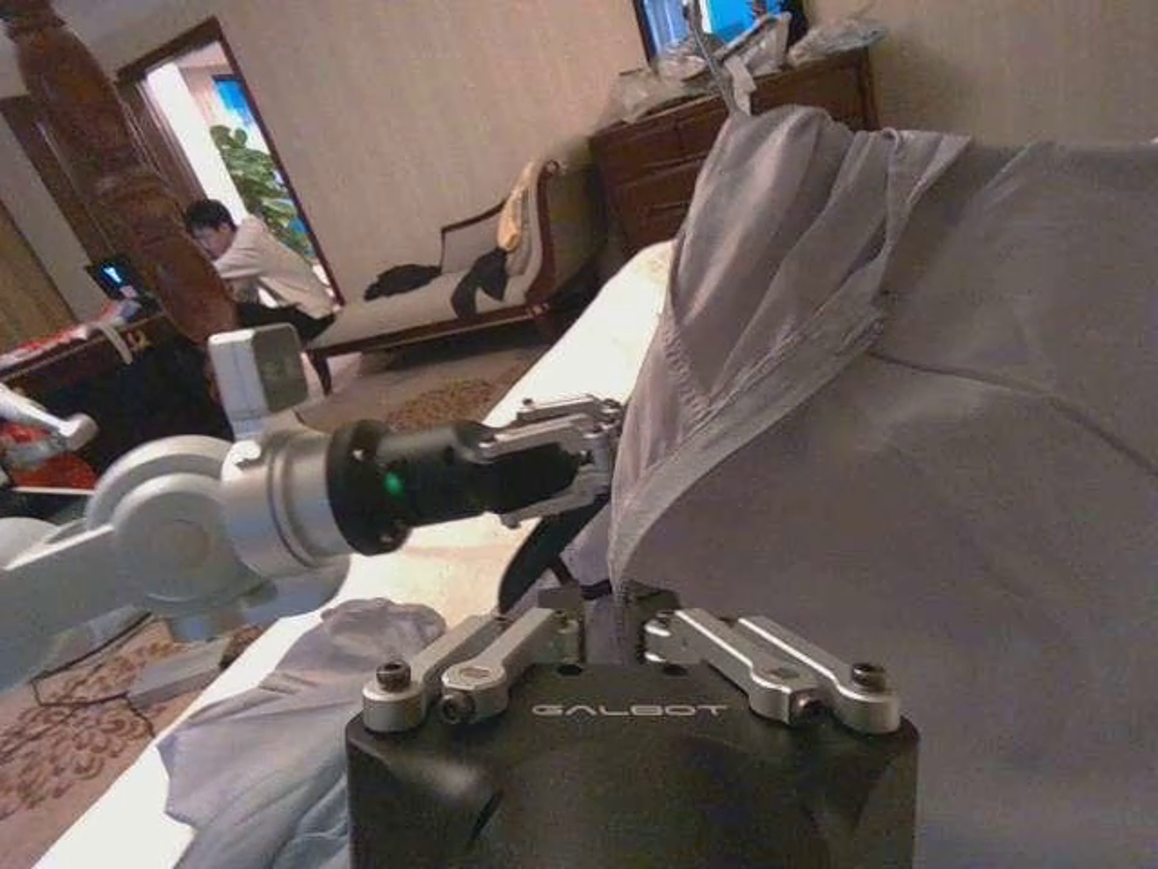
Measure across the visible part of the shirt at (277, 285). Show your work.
True span ~ 53.6 cm
Opposite edges: (232, 246), (315, 318)
Span in the image = sqrt((315 - 232)**2 + (318 - 246)**2) = 110 px
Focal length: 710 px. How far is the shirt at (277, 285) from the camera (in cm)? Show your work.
Distance from the camera = focal length * true span / span in the image = 710 * 53.6 / 110 = 346.0 cm
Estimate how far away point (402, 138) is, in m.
4.04
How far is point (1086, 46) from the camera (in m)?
2.79
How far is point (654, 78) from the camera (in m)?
3.06
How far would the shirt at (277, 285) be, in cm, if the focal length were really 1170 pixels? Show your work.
Distance from the camera = focal length * true span / span in the image = 1170 * 53.6 / 110 = 570.1 cm
